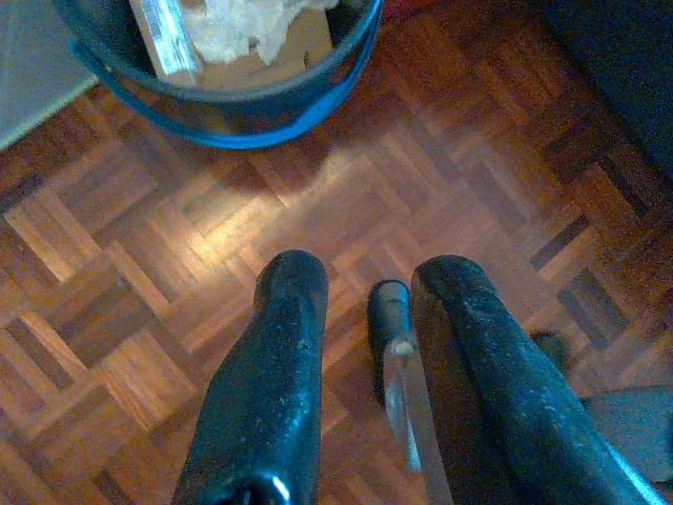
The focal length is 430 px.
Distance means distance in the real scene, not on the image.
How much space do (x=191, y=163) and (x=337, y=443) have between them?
474 millimetres

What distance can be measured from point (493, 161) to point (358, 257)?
256 millimetres

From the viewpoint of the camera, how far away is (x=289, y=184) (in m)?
0.641

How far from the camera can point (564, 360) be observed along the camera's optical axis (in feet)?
2.156

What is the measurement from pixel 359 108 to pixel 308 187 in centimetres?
14.3

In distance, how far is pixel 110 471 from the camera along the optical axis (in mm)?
631

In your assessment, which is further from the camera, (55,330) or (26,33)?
(55,330)

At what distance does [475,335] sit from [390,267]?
1.917 feet

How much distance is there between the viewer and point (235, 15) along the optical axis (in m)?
0.481

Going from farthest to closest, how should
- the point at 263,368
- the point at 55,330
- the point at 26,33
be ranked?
1. the point at 55,330
2. the point at 26,33
3. the point at 263,368

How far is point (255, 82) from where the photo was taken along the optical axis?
48.3cm

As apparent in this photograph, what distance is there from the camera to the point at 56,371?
62.8cm

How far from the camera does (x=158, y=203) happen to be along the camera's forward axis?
2.084 feet

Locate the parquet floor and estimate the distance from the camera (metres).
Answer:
(137, 273), 0.636 metres

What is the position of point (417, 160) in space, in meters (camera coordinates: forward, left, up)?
(0.648, -0.120, 0.142)

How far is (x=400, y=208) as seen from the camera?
0.649m

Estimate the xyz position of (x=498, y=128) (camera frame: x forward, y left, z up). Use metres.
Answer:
(0.652, -0.245, 0.193)
